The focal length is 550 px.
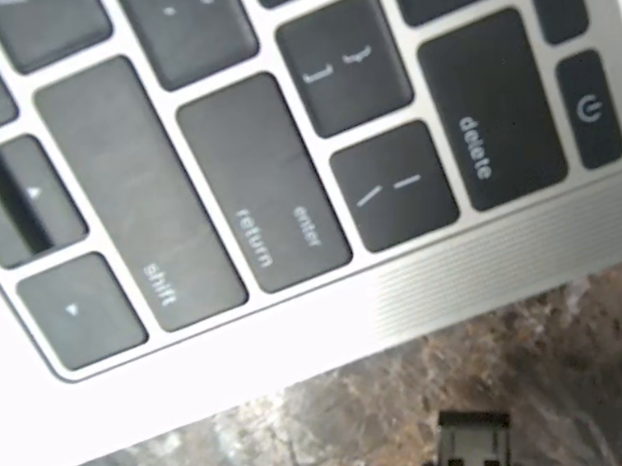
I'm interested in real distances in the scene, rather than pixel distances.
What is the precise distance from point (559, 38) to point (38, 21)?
75mm

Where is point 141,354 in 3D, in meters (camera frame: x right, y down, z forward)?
(-0.027, 0.019, 0.108)

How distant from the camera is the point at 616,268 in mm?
90

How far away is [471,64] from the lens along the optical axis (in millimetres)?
78

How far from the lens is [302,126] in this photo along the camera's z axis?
0.087 m

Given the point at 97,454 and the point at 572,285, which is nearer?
the point at 572,285

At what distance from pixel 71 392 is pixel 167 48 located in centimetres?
6.0

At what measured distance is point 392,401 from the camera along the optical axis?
0.360 feet

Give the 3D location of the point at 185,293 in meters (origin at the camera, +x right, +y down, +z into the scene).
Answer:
(-0.019, 0.009, 0.102)

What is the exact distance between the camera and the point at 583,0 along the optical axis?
71mm

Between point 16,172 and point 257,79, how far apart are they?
0.131 feet

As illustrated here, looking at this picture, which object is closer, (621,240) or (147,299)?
(621,240)

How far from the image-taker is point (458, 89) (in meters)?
0.080

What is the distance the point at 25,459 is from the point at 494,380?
87 millimetres

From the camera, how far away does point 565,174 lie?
0.262 feet

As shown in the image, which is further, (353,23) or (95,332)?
(95,332)

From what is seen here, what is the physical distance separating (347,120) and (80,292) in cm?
5.2

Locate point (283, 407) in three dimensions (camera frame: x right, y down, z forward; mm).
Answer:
(-3, 31, 116)

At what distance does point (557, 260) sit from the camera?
0.081 metres

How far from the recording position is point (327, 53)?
82 mm
